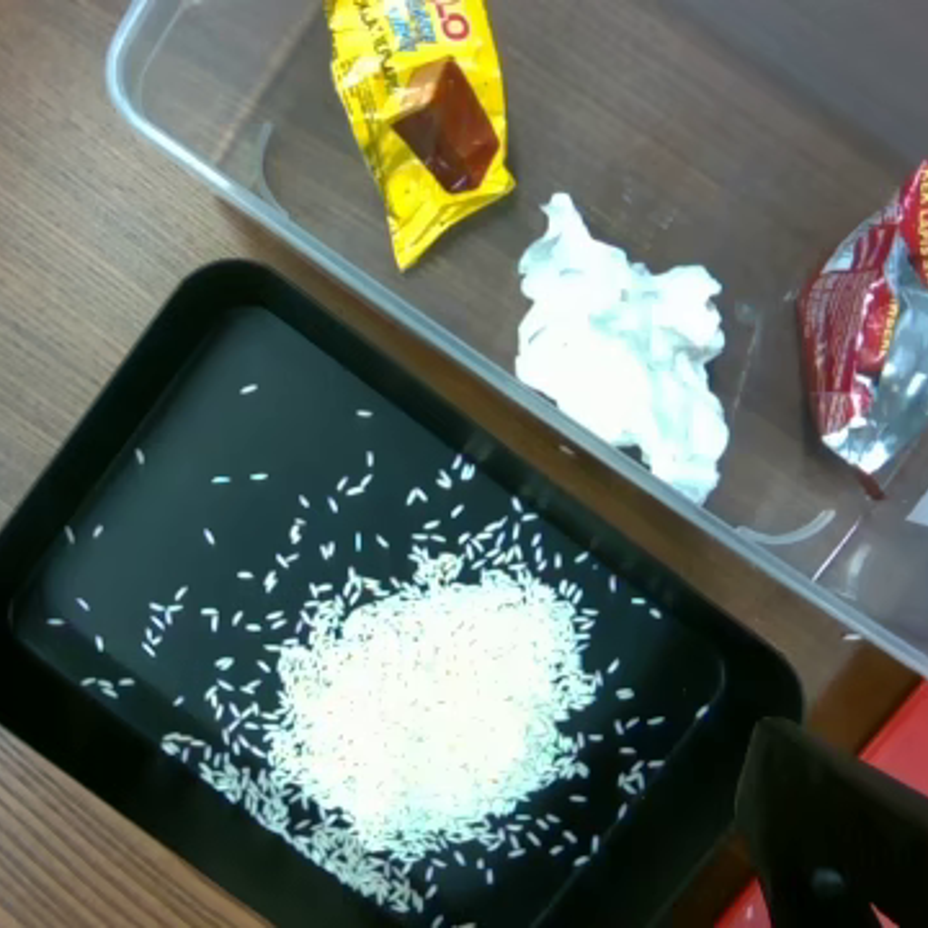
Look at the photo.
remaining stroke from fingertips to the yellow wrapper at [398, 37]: 0.234 meters
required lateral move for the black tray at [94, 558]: Left
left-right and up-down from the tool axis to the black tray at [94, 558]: Left 0.100 meters; down 0.108 meters
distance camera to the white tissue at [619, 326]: 0.296 meters
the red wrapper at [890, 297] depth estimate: 0.277 meters
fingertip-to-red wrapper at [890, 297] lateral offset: Right 0.183 meters
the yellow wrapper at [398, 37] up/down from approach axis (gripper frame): Up 0.078 meters
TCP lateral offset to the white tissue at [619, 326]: Right 0.097 meters
